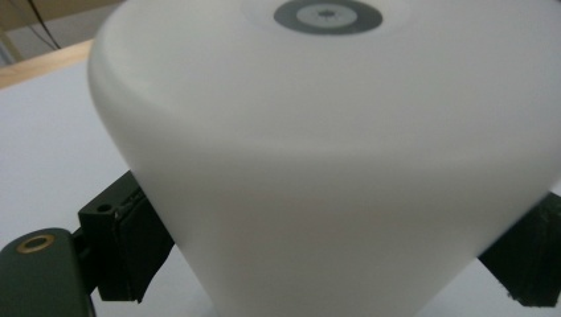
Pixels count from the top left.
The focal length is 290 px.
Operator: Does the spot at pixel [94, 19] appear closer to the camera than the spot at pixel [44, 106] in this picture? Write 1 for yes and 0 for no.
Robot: 0
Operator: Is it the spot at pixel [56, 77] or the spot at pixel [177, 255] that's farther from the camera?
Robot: The spot at pixel [56, 77].
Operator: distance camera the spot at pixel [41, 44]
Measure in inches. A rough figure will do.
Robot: 47 in.
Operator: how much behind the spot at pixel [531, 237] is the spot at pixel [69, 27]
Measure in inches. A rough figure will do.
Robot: 46 in.
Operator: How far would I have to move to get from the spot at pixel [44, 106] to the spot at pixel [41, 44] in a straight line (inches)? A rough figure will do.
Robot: 53 in.
